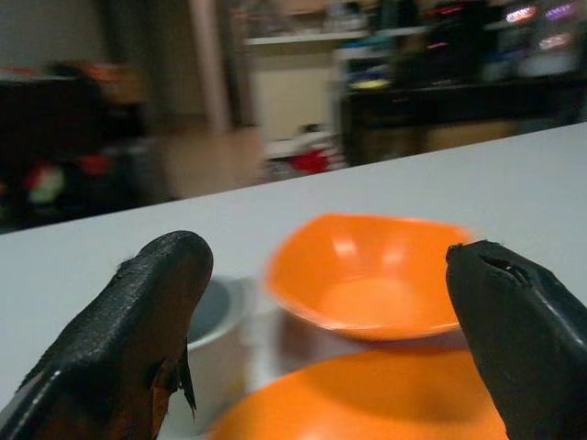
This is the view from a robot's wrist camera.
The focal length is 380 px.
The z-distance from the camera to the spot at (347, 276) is 354 millimeters.
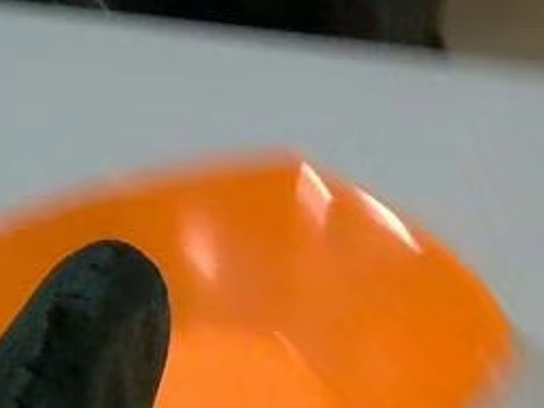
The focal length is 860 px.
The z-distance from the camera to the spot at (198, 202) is 347 millimeters.
